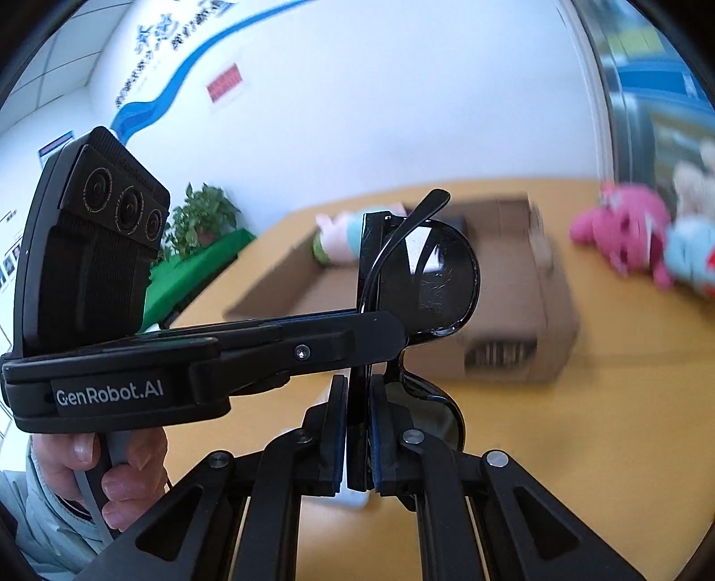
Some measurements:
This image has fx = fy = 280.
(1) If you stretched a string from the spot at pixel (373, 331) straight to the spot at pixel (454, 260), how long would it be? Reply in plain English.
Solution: Looks like 5.2 cm.
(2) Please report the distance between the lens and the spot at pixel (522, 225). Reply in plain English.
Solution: Its depth is about 43.0 cm.
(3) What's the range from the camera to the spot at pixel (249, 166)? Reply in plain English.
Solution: That's 110.3 cm.
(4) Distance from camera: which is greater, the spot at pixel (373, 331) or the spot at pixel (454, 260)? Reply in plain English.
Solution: The spot at pixel (454, 260).
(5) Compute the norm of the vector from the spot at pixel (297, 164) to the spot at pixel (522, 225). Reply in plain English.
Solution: Estimated: 94.5 cm.
